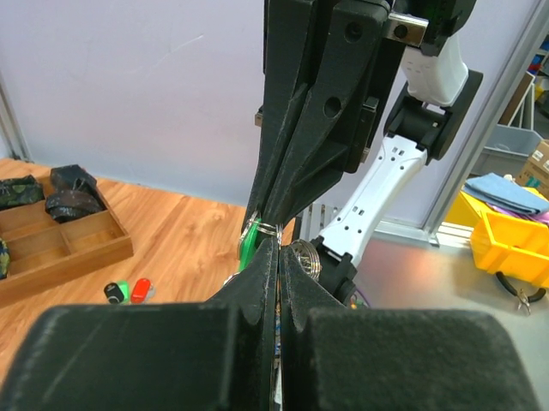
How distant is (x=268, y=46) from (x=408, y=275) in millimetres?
607

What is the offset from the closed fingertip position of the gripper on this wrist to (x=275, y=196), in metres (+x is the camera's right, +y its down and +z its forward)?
(-0.001, -0.024, 0.018)

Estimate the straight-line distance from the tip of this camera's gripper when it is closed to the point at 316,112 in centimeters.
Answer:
6.8

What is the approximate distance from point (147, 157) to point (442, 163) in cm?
66.5

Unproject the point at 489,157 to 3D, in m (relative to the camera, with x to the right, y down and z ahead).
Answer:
(1.184, -0.286, 1.874)

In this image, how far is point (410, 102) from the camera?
1.596 feet

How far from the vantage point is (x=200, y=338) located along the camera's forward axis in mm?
33

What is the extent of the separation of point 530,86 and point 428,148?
3884mm

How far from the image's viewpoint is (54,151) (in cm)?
82.4

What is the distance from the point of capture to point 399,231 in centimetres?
76.9

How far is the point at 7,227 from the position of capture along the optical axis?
593 millimetres

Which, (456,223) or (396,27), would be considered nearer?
(396,27)

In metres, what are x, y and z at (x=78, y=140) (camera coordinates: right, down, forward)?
(-0.484, -0.163, 0.797)

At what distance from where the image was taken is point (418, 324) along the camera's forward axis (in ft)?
0.110

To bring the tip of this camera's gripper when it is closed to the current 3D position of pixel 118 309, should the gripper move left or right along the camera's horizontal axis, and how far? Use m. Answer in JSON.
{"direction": "left", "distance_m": 0.016}

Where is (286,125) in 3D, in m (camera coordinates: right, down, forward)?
(0.003, -0.041, 0.165)

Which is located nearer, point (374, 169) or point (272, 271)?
point (272, 271)

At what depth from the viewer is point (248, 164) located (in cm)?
77.0

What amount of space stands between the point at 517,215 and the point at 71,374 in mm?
1287

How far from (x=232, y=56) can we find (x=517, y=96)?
3852 mm

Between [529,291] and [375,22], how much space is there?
738mm

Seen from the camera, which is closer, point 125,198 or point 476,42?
point 476,42

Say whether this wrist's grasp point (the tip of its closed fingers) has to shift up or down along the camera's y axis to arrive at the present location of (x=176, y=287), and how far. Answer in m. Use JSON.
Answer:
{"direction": "down", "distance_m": 0.114}

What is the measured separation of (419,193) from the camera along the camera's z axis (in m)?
0.746

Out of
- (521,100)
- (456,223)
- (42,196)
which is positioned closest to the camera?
(42,196)

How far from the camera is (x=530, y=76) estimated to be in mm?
3297

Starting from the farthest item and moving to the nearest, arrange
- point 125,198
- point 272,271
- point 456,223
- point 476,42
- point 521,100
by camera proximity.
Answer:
1. point 521,100
2. point 456,223
3. point 125,198
4. point 476,42
5. point 272,271
